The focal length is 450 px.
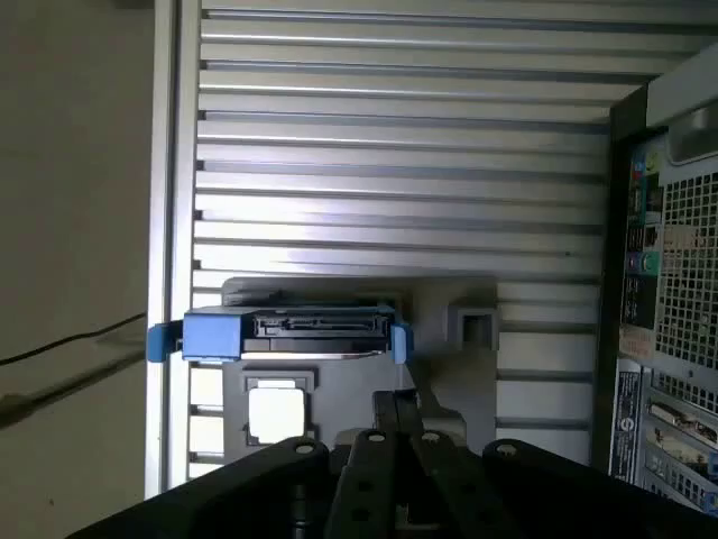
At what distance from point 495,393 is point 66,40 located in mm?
1394

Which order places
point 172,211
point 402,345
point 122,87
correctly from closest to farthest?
1. point 402,345
2. point 172,211
3. point 122,87

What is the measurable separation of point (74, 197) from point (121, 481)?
776mm

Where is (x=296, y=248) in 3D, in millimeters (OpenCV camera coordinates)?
(-49, -22, 354)

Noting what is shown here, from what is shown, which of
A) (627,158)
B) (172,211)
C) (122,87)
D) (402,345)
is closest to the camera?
(402,345)

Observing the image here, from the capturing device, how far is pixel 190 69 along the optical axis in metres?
0.354

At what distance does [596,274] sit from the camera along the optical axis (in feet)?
1.150

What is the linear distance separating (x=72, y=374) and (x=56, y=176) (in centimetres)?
53.0

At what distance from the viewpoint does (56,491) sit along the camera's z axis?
1198 mm

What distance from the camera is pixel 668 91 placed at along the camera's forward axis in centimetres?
26.6

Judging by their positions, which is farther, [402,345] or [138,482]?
[138,482]

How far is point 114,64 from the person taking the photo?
3.792 feet

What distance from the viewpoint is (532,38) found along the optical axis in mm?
346

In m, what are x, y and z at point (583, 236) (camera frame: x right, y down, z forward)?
(0.178, -0.031, 0.349)

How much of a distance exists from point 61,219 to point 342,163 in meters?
1.131

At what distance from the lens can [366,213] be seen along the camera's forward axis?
35.2 centimetres

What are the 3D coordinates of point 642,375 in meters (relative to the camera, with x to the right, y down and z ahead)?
(0.202, 0.071, 0.313)

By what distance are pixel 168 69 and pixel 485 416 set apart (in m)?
0.375

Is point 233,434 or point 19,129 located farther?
point 19,129

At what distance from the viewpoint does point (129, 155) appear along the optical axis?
115.7 centimetres

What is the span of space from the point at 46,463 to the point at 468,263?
4.467 feet

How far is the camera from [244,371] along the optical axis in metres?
0.340
